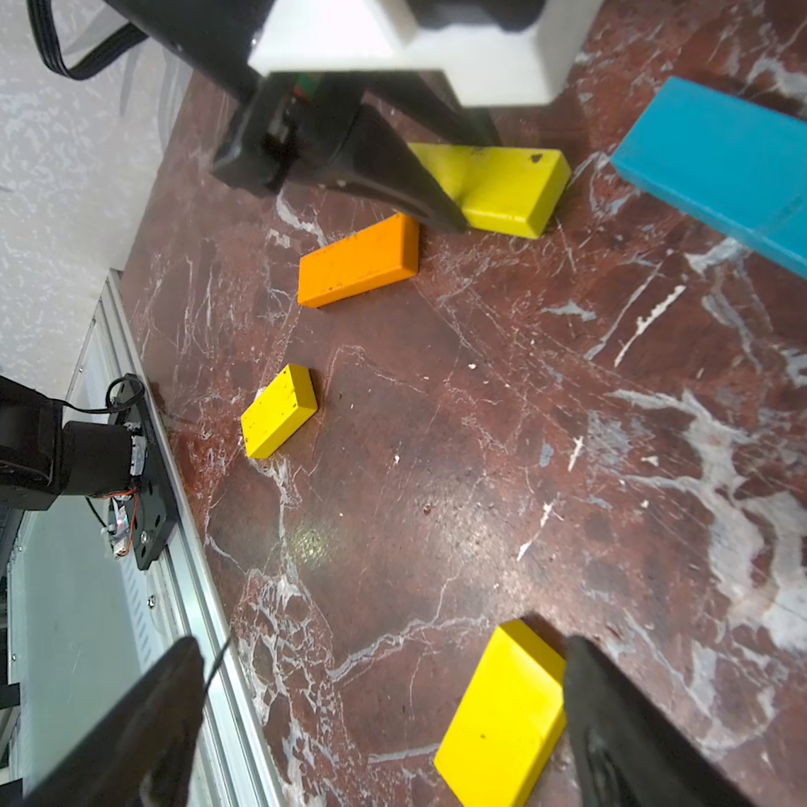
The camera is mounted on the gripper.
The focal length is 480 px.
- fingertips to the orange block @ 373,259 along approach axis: 19.2 centimeters
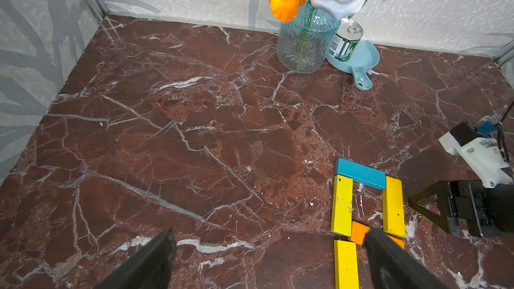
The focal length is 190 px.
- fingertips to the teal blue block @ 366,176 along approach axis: 21.4 centimeters
